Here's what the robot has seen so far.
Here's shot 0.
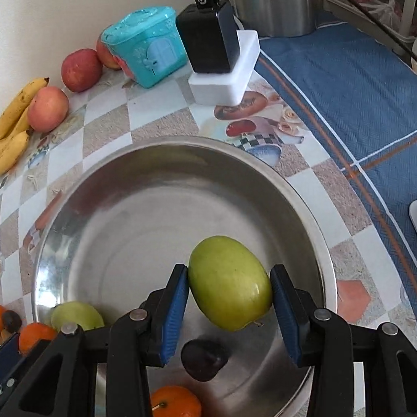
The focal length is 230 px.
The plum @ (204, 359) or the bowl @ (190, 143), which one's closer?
The plum

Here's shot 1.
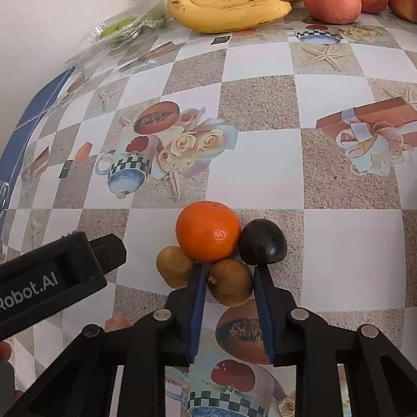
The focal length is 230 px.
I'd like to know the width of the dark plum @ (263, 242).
~2.5 centimetres

